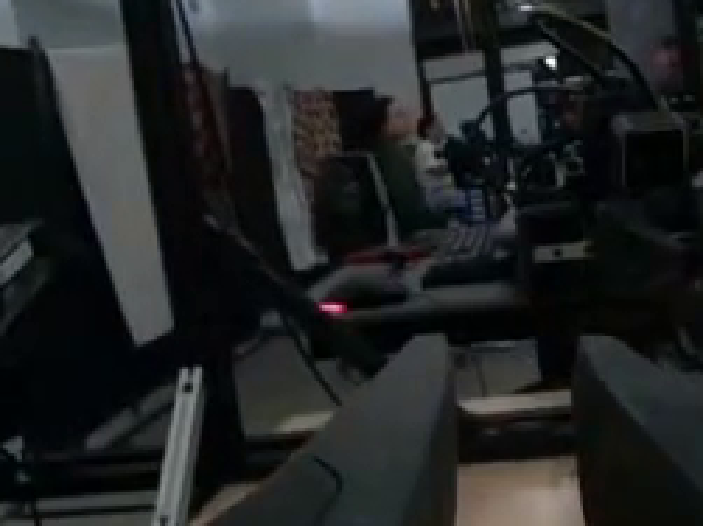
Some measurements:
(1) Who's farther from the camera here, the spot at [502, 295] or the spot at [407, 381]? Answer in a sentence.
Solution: I'd go with the spot at [502, 295].
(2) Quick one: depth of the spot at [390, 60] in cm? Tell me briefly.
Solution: Estimated at 519.0 centimetres.
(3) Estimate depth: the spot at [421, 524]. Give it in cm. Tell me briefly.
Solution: 7.8 centimetres or so.
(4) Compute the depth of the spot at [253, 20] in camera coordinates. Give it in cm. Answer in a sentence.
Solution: The depth is 536.4 centimetres.
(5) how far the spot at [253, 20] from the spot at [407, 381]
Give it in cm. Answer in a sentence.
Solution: It's about 549.4 centimetres.
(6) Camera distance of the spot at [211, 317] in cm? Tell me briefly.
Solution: About 79.8 centimetres from the camera.
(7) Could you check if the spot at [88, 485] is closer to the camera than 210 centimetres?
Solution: Yes
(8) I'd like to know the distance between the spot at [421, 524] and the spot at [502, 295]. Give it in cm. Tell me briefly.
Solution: Close to 109.3 centimetres.
